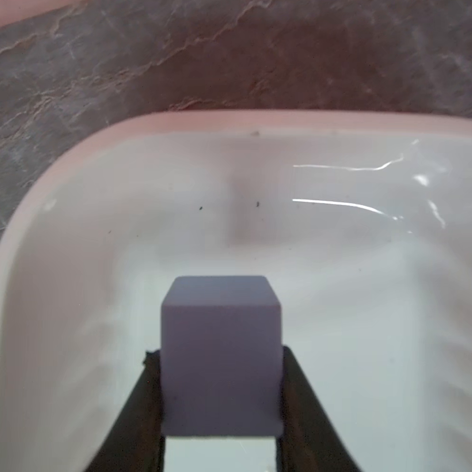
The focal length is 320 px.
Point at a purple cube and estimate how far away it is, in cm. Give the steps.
Position in the image: (221, 346)
Opposite edges: (160, 356), (282, 356)
Apparent span = 282 - 160 = 122 px
Physical span ~ 3.0 cm
Distance = focal length * physical span / apparent span = 320 * 3.0 / 122 = 7.9 cm
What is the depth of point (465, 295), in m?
0.124
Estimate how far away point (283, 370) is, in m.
0.082
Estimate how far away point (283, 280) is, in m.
0.142
